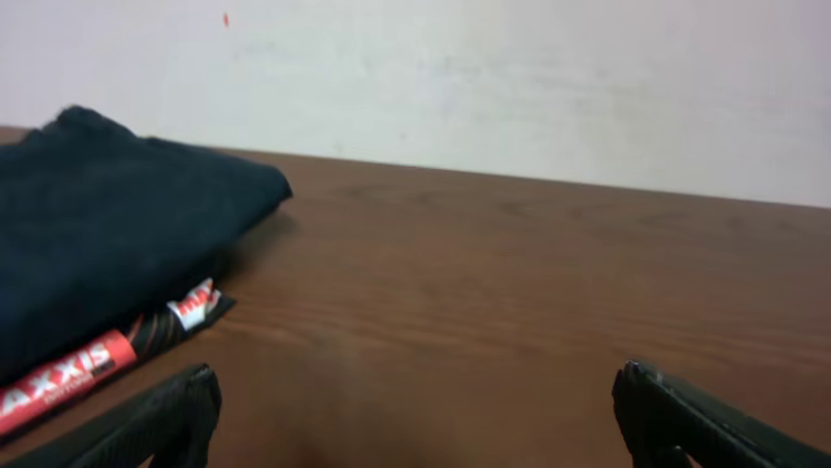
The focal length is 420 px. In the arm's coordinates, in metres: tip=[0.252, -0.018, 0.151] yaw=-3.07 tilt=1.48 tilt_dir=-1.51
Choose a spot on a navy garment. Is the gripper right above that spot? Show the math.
Navy garment: at (127, 207)
Spot straight below the gripper: below the image
Offset right in the image ≈ -0.185 m
Offset up in the image ≈ 0.183 m
Image right, in the arm's axes = (cos(yaw), sin(yaw)) = (cos(-3.07), sin(-3.07)) = (-0.997, -0.072)
Image up, in the arm's axes = (-sin(yaw), cos(yaw)) = (0.072, -0.997)
Move = offset right · image right + offset up · image up = -0.185 · (-0.997, -0.072) + 0.183 · (0.072, -0.997) = (0.198, -0.169) m
Goal = tip + move = (0.252, -0.018) + (0.198, -0.169) = (0.450, -0.187) m
Length of the move = √(0.198² + (-0.169)²) = 0.260 m
Lined up (within 0.02 m)? 0.260 ≥ 0.02, so no
